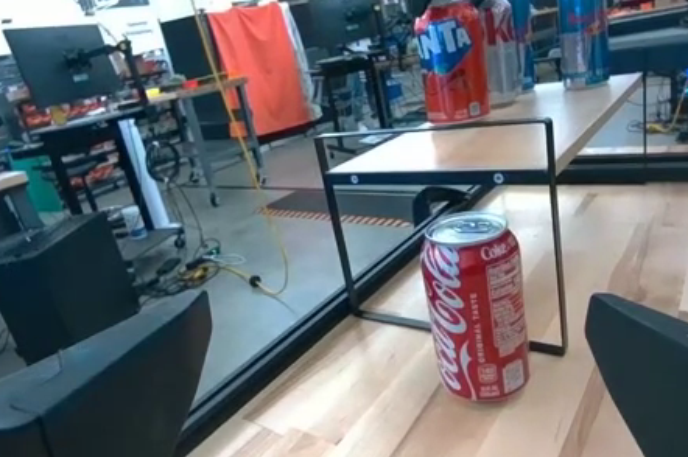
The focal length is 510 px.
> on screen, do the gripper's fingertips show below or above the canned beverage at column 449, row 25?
In the picture, the gripper's fingertips are below the canned beverage at column 449, row 25.
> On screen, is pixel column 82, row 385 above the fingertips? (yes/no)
No.
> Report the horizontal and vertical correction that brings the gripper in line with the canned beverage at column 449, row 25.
Shift 7.9 cm to the right and 7.2 cm up.
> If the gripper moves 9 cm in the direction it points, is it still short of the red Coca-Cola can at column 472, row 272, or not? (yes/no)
Yes
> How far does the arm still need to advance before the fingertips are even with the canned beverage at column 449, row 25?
That'd be 42.5 cm.
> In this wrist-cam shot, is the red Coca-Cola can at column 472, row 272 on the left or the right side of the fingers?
My answer: right.
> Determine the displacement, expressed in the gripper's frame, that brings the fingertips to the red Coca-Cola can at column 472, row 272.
The TCP reaches the red Coca-Cola can at column 472, row 272 after a tool-frame translation of 6.1 cm to the right, 7.7 cm down and 18.5 cm forward.
